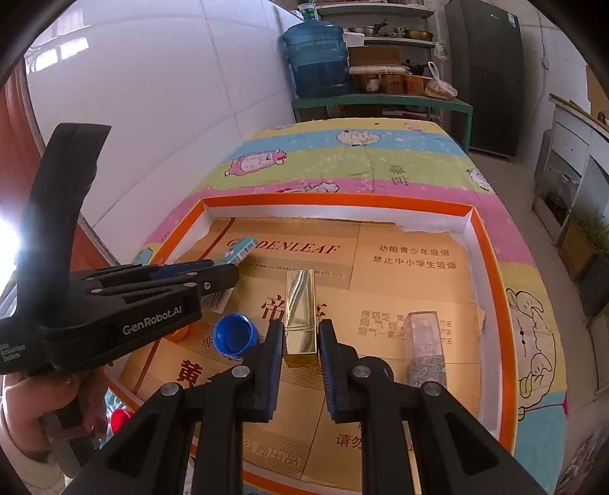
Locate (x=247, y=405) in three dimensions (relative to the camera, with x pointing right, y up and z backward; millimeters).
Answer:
(-17, -44, -63)

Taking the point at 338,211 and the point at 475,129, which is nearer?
the point at 338,211

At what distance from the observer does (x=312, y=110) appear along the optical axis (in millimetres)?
1076

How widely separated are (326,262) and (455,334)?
11.7 cm

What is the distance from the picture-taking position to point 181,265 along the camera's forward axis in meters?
0.164

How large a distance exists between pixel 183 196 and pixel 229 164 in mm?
112

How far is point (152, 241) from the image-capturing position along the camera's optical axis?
285 mm

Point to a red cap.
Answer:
(121,417)

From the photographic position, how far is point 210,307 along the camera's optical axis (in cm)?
18.0

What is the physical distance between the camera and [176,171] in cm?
34.6

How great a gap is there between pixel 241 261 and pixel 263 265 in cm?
2.3

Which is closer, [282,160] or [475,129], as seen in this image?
[282,160]

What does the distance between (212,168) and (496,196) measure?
1.690 ft

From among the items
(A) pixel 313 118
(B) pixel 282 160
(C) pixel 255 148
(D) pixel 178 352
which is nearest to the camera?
(D) pixel 178 352

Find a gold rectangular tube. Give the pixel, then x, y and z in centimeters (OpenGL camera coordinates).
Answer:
(300,316), at (-0.1, -2.8, -13.1)

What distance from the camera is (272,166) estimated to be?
1.196 ft

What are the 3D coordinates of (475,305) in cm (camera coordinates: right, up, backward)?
(13.0, -2.9, -13.8)

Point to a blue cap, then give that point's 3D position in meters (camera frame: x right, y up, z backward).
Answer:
[234,333], at (-0.048, -0.048, -0.157)

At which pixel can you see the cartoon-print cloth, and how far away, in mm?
[362,160], 326 mm

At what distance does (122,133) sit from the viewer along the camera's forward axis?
0.727 feet

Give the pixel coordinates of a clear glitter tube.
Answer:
(424,342)

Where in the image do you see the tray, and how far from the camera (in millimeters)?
(491, 266), 131 millimeters

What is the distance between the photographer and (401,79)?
0.701 m
